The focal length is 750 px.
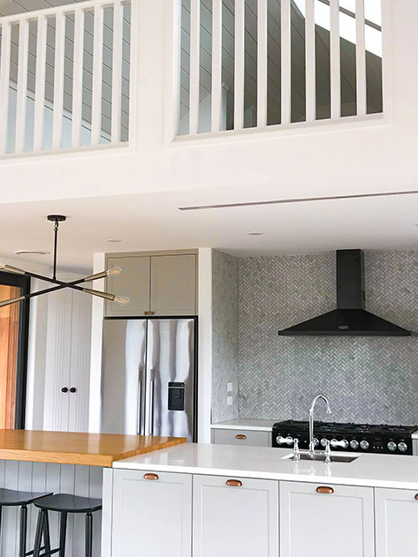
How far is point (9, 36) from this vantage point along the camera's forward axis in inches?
180

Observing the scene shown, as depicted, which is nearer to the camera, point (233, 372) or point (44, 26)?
point (44, 26)

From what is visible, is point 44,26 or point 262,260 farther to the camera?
point 262,260

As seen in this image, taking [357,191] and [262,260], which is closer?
[357,191]

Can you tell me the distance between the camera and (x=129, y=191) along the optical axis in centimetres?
422

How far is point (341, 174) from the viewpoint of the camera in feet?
12.4

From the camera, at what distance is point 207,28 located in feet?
21.5

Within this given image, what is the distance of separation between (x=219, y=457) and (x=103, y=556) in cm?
81

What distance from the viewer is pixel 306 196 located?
4.22m

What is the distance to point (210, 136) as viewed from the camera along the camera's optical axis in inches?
159

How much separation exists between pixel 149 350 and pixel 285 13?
134 inches

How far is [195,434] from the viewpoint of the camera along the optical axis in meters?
6.40

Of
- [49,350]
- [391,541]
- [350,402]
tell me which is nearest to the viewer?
[391,541]

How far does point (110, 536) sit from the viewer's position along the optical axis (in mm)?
3996

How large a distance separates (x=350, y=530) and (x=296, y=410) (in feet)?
10.8

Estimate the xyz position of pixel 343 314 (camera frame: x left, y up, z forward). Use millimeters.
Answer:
(-1142, -307, 6418)

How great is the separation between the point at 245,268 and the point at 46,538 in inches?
139

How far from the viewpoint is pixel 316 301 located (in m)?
6.84

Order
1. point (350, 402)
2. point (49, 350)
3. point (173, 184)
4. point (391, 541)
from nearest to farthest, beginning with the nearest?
point (391, 541)
point (173, 184)
point (350, 402)
point (49, 350)

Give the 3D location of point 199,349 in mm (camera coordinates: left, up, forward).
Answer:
(86, -609, 6470)

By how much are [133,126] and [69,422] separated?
17.0 ft

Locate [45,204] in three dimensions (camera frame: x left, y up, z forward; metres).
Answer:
(1.00, 0.45, 4.52)

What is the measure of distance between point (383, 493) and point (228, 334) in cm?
344
